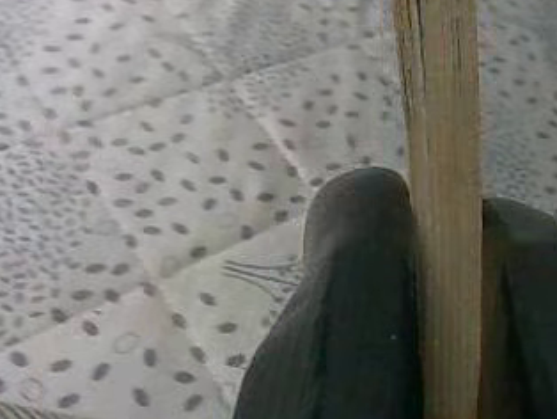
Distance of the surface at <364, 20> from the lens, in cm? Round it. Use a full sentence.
The camera is separated from the surface at <364, 20> by 50 cm.
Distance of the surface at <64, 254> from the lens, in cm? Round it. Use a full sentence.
The camera is separated from the surface at <64, 254> by 37 cm.
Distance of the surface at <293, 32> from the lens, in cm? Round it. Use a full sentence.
The camera is separated from the surface at <293, 32> by 48 cm.
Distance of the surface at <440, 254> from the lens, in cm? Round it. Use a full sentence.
The camera is separated from the surface at <440, 254> by 7 cm.
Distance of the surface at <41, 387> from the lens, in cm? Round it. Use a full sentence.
The camera is separated from the surface at <41, 387> by 34 cm.
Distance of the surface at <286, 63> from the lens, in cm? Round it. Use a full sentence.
The camera is separated from the surface at <286, 63> by 47 cm.
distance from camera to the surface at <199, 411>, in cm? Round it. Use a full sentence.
The surface at <199, 411> has a depth from the camera of 34 cm.
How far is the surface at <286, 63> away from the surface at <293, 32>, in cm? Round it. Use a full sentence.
The real-world distance between the surface at <286, 63> and the surface at <293, 32> is approximately 3 cm.
